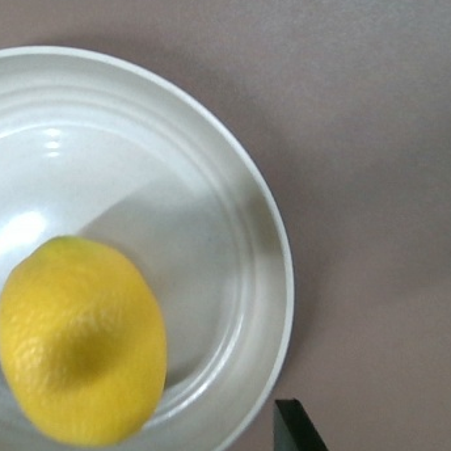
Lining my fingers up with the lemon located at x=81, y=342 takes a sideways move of 15 millimeters left.
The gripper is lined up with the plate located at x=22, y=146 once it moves 47 millimeters left and 86 millimeters up.
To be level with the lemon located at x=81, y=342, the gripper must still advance 8 millimeters.
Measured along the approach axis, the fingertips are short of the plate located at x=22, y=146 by 62 millimeters.
